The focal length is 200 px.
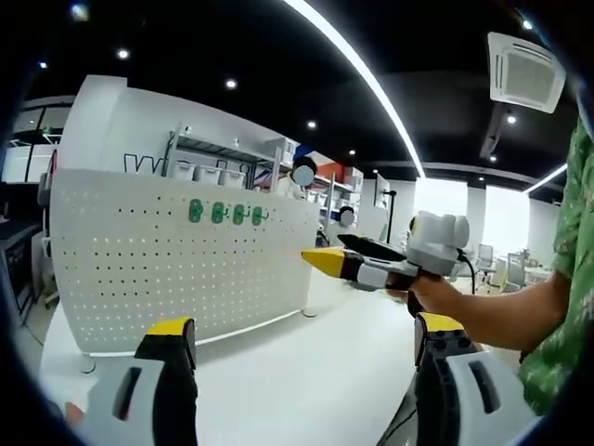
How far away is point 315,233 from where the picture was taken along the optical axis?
641 mm

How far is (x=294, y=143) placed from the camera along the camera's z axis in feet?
10.56

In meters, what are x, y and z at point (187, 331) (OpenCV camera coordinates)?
(-0.060, 0.055, 0.081)

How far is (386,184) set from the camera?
2231 millimetres

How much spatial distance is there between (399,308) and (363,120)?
3.42m

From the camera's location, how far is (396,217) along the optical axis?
5.13 metres

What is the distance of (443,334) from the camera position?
0.07 meters

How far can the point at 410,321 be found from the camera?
0.59 metres

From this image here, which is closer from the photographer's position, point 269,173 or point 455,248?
point 455,248

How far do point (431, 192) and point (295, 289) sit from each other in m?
5.65

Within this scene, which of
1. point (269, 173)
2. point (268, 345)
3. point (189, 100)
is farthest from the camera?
point (269, 173)

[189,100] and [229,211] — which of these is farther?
[189,100]

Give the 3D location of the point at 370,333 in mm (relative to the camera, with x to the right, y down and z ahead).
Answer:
(215, 329, 524)

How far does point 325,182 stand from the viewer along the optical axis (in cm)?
399.2

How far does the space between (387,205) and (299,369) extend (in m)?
2.43

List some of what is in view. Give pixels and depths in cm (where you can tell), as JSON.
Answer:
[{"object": "white perforated mounting plate", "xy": [176, 268], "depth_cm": 32.5}, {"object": "green sleeve", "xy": [571, 268]}, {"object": "white table", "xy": [306, 381], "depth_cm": 31.6}]

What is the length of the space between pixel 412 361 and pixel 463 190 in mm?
6032

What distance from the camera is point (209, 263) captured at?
38.1 cm
